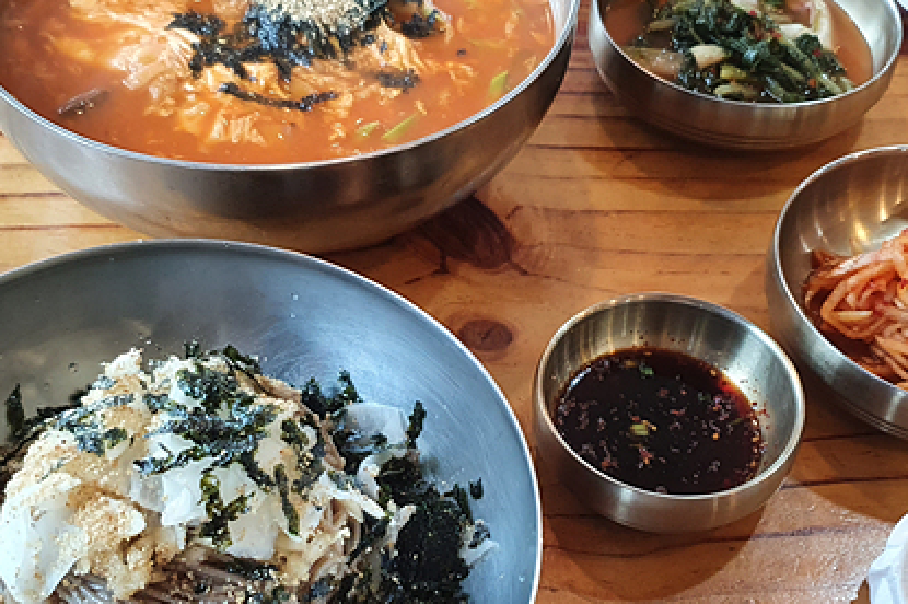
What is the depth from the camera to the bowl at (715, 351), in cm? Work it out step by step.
Edge pixels: (531, 410), (805, 410)
Real size across the line of sight: about 9.1 cm
Size in the image = 805 - 531 = 274 px
Focal length: about 1250 px
Distance = focal length * real size / size in the image = 1250 * 9.1 / 274 = 41.5 cm
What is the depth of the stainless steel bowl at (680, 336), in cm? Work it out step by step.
Edge pixels: (531, 408), (804, 408)
Real size across the line of sight: about 9.1 cm
Size in the image = 804 - 531 = 273 px
Distance = focal length * real size / size in the image = 1250 * 9.1 / 273 = 41.7 cm
